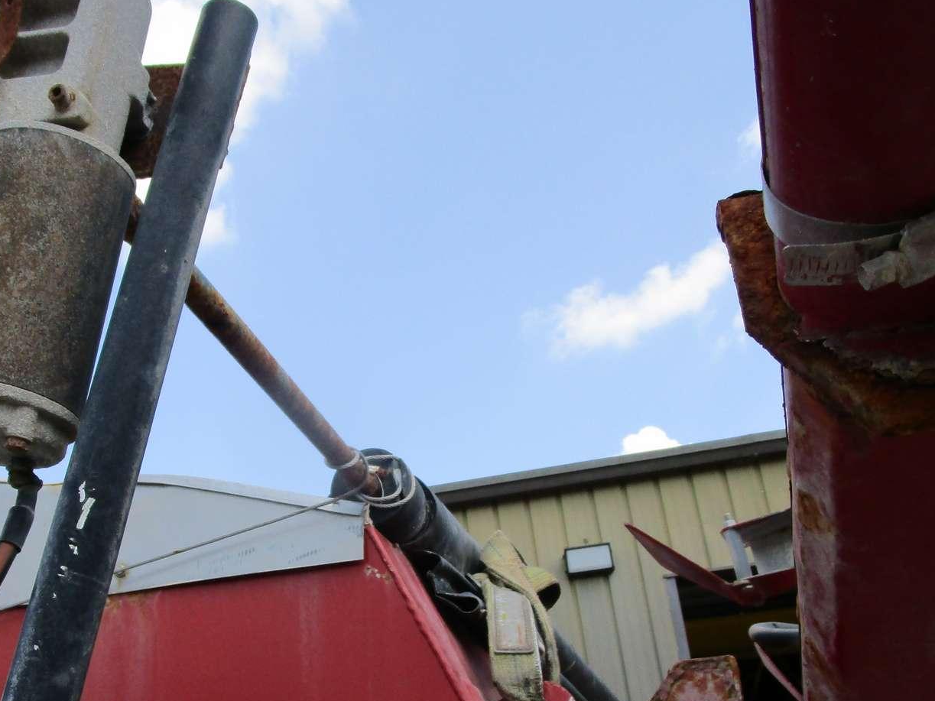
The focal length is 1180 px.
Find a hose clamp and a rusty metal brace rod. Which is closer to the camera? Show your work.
Hose clamp: pixel (884, 240), depth ~ 55.7 cm
Rusty metal brace rod: pixel (270, 374), depth ~ 99.9 cm
Compare the depths: 55.7 < 99.9
Closer to the camera: hose clamp
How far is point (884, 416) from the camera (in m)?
0.63
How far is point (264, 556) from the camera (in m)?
1.38
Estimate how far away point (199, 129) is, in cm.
71.0
